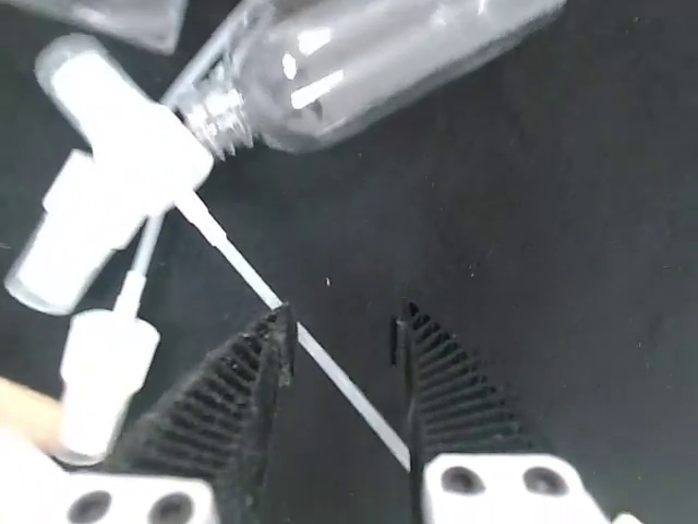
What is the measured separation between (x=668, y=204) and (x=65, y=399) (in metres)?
0.253

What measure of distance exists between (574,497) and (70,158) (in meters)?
0.144

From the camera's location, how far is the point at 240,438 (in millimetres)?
89

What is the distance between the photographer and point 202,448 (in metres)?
0.086

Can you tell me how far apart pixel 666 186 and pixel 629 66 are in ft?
0.191

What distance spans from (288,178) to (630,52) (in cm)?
15.0

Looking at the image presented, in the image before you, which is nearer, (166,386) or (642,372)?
(166,386)

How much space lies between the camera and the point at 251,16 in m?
0.146

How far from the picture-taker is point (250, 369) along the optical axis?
0.350 ft

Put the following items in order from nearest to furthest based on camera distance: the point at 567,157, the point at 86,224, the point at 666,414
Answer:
the point at 86,224 → the point at 567,157 → the point at 666,414

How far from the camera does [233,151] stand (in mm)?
154

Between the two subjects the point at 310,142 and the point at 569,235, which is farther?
the point at 569,235

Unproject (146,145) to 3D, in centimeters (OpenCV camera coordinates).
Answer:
(-4.9, -2.8, 12.4)

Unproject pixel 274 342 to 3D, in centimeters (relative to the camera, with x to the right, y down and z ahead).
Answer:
(-1.6, 2.0, 11.6)

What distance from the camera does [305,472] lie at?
193 mm

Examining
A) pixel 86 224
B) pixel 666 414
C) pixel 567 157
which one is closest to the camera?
pixel 86 224

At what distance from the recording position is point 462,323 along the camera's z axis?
0.202 m

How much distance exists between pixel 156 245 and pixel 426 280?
0.323ft

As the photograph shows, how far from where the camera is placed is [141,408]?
165 millimetres

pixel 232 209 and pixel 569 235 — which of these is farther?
pixel 569 235

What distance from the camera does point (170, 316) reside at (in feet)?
0.528

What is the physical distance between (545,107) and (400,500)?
0.172 metres

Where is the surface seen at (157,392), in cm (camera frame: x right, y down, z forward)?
(-6.2, 4.5, 16.6)
